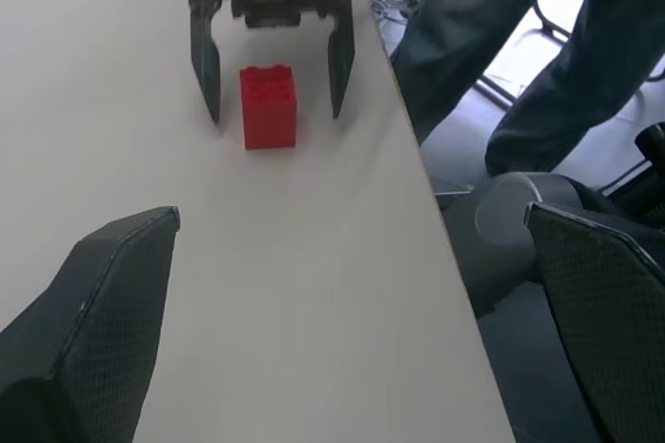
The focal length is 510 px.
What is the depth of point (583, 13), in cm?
81.8
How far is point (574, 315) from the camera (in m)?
0.085
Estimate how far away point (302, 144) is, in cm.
31.4
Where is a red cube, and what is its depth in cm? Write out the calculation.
Location: (268, 97)
Edges: (266, 68), (272, 147)
Size in the image = √((272 − 266)² + (147 − 68)²) = 79 px
Physical size ≈ 4.7 cm
Depth = focal length × physical size ÷ size in the image = 510 × 4.7 ÷ 79 = 30.3 cm
